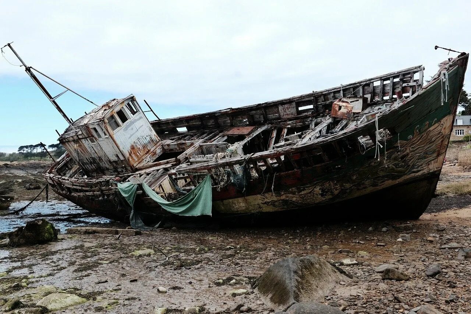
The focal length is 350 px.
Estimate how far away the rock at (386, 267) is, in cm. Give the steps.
Endpoints: (374, 270), (398, 265)
True size: about 39.2 cm
Size in the image = sqrt((398 - 374)^2 + (270 - 265)^2) = 25 px
Depth = focal length * true size / size in the image = 350 * 39.2 / 25 = 548.8 cm
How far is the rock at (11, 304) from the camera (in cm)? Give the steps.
Endpoints: (3, 309), (21, 302)
True size: about 29.9 cm
Size in the image = sqrt((21 - 3)^2 + (309 - 302)^2) = 19 px
Depth = focal length * true size / size in the image = 350 * 29.9 / 19 = 550.8 cm
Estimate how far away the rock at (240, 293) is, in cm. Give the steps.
Endpoints: (230, 294), (248, 290)
True size: about 28.1 cm
Size in the image = sqrt((248 - 230)^2 + (294 - 290)^2) = 18 px
Depth = focal length * true size / size in the image = 350 * 28.1 / 18 = 546.4 cm
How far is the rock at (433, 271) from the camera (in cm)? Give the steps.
Endpoints: (425, 271), (441, 271)
True size: about 24.3 cm
Size in the image = 441 - 425 = 16 px
Depth = focal length * true size / size in the image = 350 * 24.3 / 16 = 531.6 cm
